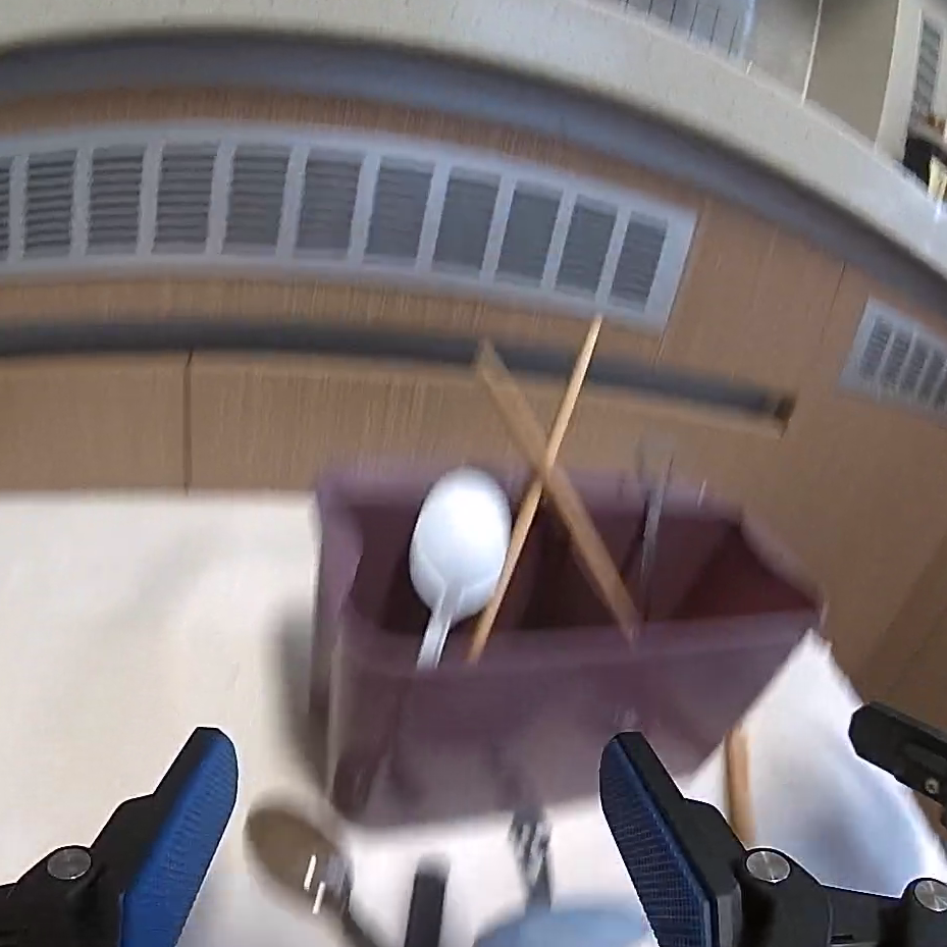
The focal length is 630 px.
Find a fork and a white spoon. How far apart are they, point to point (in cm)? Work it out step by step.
Fork: pixel (531, 846), depth ≈ 22.8 cm
White spoon: pixel (460, 542), depth ≈ 21.4 cm
Difference across the image ≈ 12.3 cm
Depth difference = 22.8 − 21.4 = 1.4 cm
Straight-line distance = √(difference across the image² + depth difference²) = √(12.3² + 1.4²) = 12.4 cm
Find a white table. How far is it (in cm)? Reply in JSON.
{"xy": [25, 694], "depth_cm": 23.5}
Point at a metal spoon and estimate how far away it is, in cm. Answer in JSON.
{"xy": [302, 851], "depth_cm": 20.9}
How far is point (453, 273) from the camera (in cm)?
32.0
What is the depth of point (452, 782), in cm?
20.4
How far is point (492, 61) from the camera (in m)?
0.23
